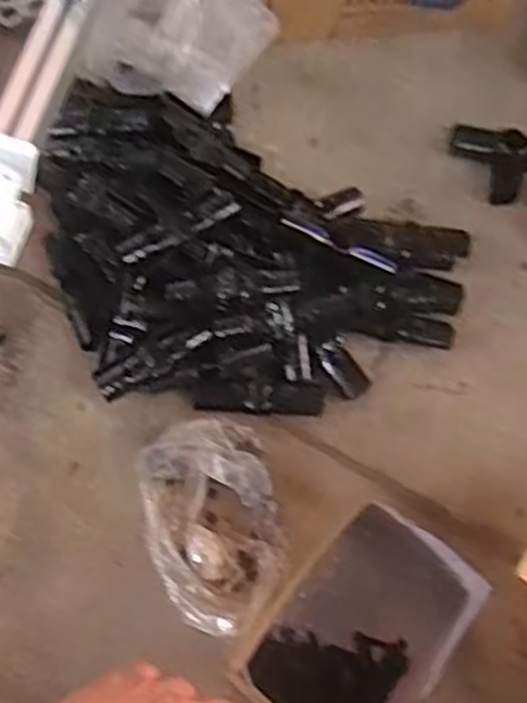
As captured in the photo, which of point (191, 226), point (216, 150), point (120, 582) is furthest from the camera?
point (216, 150)

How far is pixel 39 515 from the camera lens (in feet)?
2.51

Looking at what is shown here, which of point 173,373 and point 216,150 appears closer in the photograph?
point 173,373

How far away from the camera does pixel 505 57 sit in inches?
42.22

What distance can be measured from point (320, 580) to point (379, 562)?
0.06 meters

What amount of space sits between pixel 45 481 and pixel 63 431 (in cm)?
5.4

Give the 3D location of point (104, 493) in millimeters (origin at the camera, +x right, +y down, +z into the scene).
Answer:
(-155, 139, 778)

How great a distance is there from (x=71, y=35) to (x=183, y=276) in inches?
10.21

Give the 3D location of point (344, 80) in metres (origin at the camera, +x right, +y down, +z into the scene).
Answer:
(0.096, -0.325, 1.048)

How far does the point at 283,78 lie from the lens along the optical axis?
1036mm

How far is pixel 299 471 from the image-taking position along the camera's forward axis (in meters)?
0.82

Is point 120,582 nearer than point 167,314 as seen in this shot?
Yes

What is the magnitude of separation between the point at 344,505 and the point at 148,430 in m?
0.21

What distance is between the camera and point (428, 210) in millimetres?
957

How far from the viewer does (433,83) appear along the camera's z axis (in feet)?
3.45

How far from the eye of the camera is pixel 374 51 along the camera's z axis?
106.7cm

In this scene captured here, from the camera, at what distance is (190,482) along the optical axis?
786 millimetres

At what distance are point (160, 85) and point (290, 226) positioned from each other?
219mm

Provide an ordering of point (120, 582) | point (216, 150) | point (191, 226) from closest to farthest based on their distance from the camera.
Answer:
point (120, 582)
point (191, 226)
point (216, 150)

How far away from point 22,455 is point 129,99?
42.0cm

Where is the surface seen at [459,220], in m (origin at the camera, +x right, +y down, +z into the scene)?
(0.216, -0.144, 0.959)

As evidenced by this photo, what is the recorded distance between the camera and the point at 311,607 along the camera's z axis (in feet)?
2.49

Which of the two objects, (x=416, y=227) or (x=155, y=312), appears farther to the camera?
(x=416, y=227)
